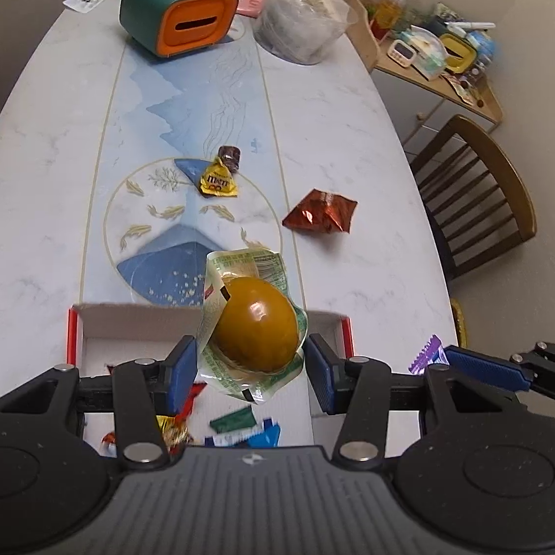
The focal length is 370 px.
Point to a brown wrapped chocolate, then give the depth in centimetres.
(231, 154), 54.3 cm
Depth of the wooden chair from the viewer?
about 104.0 cm
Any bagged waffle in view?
nope
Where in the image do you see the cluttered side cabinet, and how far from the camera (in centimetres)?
(432, 51), 87.9 cm
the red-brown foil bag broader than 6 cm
yep
